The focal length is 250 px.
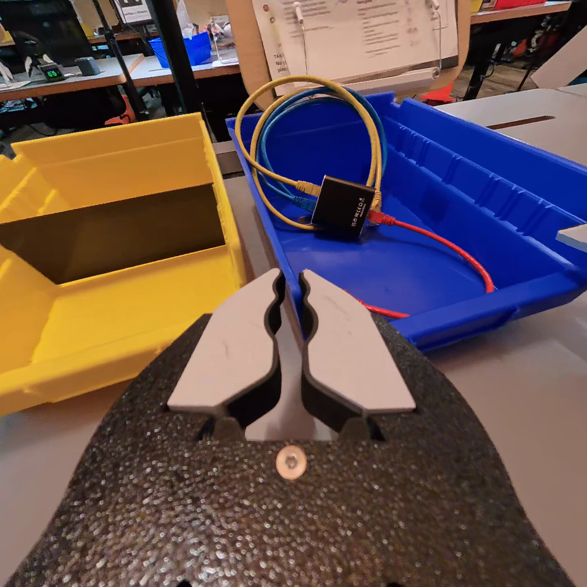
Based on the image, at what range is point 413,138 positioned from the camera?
0.279 m

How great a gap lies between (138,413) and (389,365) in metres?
0.069

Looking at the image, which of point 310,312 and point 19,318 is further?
point 19,318

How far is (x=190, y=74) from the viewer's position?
1.968 feet

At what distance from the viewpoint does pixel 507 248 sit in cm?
20.8

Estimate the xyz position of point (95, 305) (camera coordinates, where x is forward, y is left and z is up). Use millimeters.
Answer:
(247, 198, -12)

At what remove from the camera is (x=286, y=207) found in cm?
33.1

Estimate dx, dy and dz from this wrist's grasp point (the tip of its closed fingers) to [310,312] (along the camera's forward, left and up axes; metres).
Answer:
(-0.046, -0.007, -0.018)

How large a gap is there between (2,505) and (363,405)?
0.778ft

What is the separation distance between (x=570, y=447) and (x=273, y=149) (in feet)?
1.203

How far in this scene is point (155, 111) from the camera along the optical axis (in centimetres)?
270.0

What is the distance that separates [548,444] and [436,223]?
0.211 metres

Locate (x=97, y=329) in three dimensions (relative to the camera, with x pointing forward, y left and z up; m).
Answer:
(0.228, 0.181, -0.034)

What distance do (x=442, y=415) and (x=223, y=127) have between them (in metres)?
2.086

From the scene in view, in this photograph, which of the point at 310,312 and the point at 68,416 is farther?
the point at 68,416

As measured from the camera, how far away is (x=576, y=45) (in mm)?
2113

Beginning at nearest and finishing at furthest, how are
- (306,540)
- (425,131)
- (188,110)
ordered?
(306,540), (425,131), (188,110)

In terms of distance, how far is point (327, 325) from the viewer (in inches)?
3.49

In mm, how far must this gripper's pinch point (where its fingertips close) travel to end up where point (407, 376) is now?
87

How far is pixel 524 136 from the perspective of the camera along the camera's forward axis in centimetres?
43.4

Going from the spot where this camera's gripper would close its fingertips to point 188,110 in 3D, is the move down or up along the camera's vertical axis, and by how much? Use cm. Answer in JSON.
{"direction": "up", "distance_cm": 46.8}

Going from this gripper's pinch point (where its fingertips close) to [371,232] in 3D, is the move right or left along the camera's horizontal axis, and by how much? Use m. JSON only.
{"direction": "right", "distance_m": 0.092}

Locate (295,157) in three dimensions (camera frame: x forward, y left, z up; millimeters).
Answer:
(316, -3, 174)

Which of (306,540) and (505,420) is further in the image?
(505,420)

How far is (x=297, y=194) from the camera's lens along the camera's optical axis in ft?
1.158

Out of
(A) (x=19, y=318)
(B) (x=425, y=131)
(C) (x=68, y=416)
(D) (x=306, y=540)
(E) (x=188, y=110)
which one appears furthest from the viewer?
(E) (x=188, y=110)

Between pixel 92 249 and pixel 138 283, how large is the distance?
5.2cm
